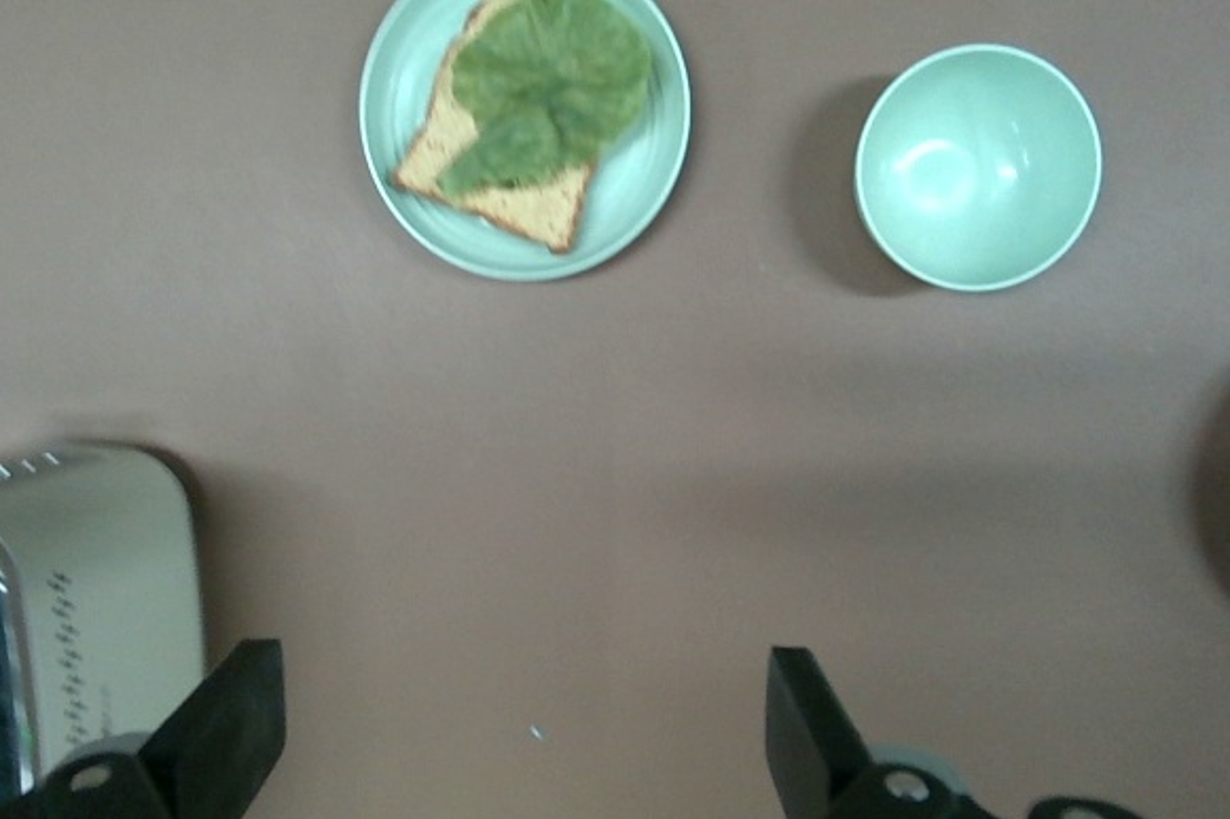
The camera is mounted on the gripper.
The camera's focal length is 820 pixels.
The estimated width of the green bowl is 130 millimeters.
Out of the green plate located at (640,170) and the toaster, closest to the camera is the toaster.
The green bowl lies at roughly 494 millimeters from the camera.
